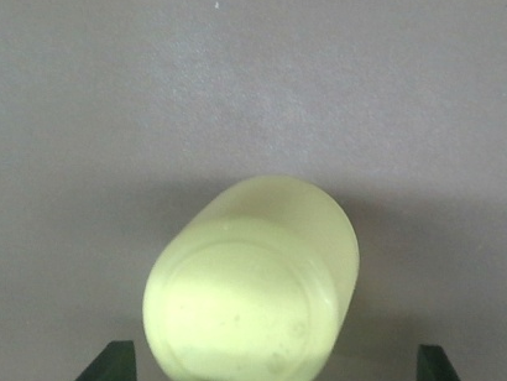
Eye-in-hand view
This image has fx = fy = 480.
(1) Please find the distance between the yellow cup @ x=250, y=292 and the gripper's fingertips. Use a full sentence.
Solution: The yellow cup @ x=250, y=292 is located 0.046 meters from the end effector's fingertips.
